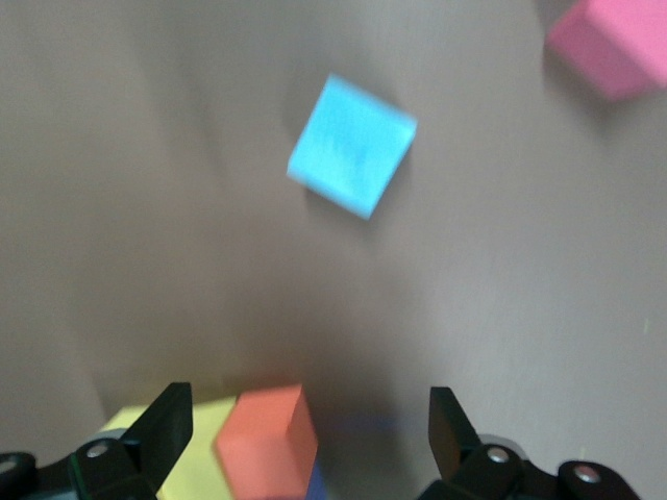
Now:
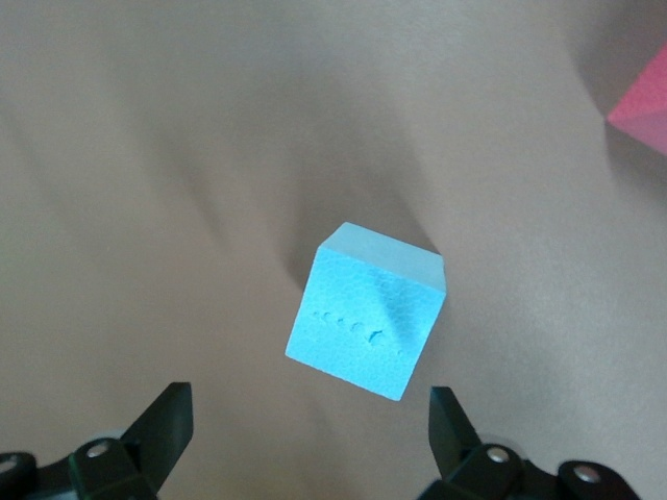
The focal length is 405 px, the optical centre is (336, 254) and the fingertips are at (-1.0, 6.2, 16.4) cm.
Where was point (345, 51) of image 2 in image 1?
out of view
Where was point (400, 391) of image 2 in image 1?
[372, 201]
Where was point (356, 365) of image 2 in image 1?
[342, 175]
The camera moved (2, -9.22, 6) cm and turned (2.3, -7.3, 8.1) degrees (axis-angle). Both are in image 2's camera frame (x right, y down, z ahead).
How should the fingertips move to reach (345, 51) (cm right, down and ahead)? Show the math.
Same point in image 1: out of view, so can't triangulate
Depth ≈ 21.4 cm
Right of the camera = (x - centre x) · depth / focal length = (345 - 336) · 21.4 / 405 = 0.5 cm
Down from the camera = (y - centre y) · depth / focal length = (51 - 254) · 21.4 / 405 = -10.7 cm
From the fingertips = (right, down, depth) - fingertips = (0.5, -10.7, 21.4) - (-1.0, 6.2, 16.4) = (1.5, -16.9, 5.0) cm
If I closed now, would that point be between the fingertips? no
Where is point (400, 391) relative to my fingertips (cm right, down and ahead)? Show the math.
Same point in image 1: (372, 201)
Lens distortion: small
With the camera's turn undone = (372, 201) rotated by (-2.3, 7.3, -8.1) degrees = (418, 208)
Parallax in y = 208 - 391 = -183 px
Pixels from centre = 208 - 254 = -46 px
Depth = (focal length · move down - pixels from centre · move ahead) / parallax = (405 · (-9.22) - (-46) · 6) / (-183) = (-3734.1 - (-276)) / (-183) = -3458.1 / (-183) = 18.9 cm
Right of the camera = (x - centre x) · depth / focal length = (400 - 336) · 18.9 / 405 = 3.0 cm
Down from the camera = (y - centre y) · depth / focal length = (391 - 254) · 18.9 / 405 = 6.4 cm
From the fingertips = (right, down, depth) - fingertips = (3.0, 6.4, 18.9) - (-1.0, 6.2, 16.4) = (4.0, 0.2, 2.5) cm
If I closed now, would that point be between the fingertips? no
